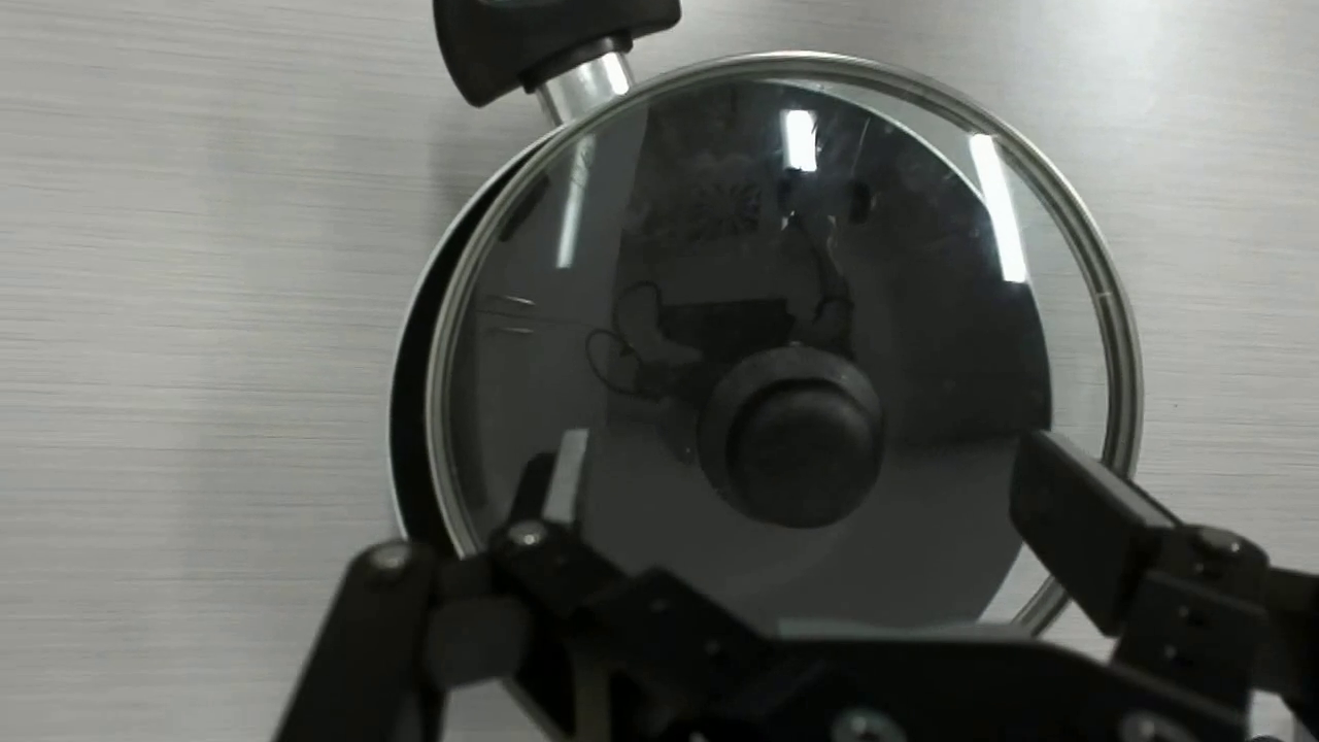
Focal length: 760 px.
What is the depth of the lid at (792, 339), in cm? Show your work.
Real span ≈ 23.2 cm
Edges: (462, 256), (1137, 427)
Span in pixels = √((1137 − 462)² + (427 − 256)²) = 696 px
Distance = focal length × real span / span in pixels = 760 × 23.2 / 696 = 25.3 cm
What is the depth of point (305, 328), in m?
0.351
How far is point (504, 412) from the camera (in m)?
0.261
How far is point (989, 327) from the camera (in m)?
0.259
